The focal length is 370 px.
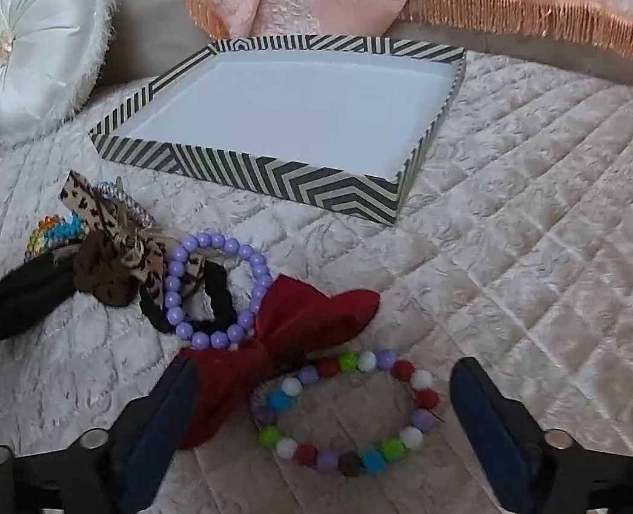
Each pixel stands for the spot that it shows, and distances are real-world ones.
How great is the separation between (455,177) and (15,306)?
0.323 metres

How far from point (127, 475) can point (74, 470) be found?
0.039 feet

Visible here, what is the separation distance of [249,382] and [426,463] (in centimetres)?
8.3

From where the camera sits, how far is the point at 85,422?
0.167 m

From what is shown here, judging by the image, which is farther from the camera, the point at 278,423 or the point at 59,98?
the point at 59,98

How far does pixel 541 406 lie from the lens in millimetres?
139

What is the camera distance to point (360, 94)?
1.086 ft

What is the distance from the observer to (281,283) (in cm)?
19.0

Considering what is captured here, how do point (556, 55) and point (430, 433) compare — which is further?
point (556, 55)

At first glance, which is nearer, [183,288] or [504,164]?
[183,288]

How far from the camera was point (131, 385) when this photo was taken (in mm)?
179

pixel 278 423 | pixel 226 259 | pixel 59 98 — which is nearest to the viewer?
pixel 278 423

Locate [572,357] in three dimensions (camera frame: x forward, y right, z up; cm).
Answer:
(15.0, 12.7, -5.0)

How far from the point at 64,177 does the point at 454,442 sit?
460 mm

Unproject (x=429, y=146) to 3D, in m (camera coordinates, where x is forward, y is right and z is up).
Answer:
(0.262, 0.085, 0.083)

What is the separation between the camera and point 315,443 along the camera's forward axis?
0.147 meters

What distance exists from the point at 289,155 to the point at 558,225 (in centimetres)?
20.2

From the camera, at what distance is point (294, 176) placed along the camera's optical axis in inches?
9.01

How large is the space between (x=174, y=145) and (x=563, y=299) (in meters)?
0.281

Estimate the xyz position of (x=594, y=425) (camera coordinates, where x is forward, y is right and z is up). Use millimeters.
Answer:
(125, 129, -78)

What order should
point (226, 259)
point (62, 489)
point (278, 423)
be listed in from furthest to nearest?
point (226, 259) → point (278, 423) → point (62, 489)

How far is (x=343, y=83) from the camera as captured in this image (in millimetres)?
350

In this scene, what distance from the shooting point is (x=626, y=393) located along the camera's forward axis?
0.128m
